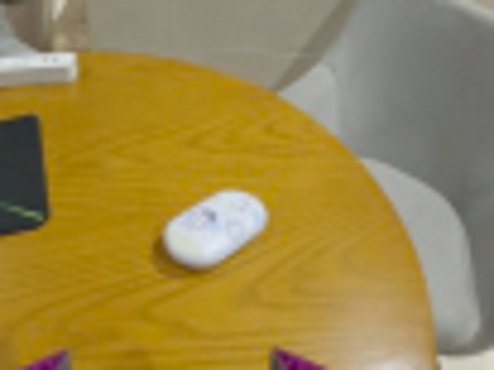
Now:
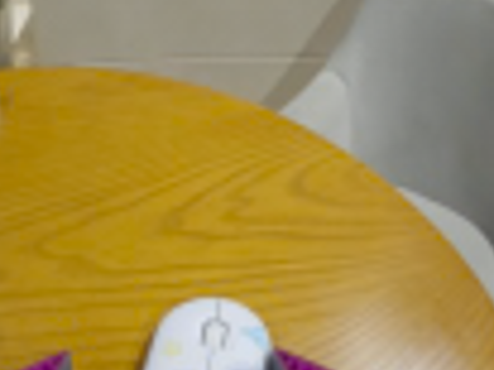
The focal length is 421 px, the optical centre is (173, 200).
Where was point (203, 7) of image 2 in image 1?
[224, 10]
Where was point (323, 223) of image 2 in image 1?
[280, 150]
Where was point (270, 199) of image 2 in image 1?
[250, 136]
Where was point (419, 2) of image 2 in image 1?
[400, 11]
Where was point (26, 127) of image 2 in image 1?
[102, 90]
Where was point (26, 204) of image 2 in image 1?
[107, 132]
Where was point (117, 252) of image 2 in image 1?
[161, 156]
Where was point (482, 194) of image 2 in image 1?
[450, 172]
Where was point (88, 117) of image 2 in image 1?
[142, 86]
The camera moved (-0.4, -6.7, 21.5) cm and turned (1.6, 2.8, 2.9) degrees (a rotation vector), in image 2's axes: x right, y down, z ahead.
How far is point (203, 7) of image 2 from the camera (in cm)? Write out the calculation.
In image 1: (224, 10)
Lens distortion: too large to triangulate
Depth ≈ 80.4 cm
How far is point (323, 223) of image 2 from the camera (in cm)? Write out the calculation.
In image 1: (280, 150)
Lens distortion: too large to triangulate
Depth ≈ 27.8 cm
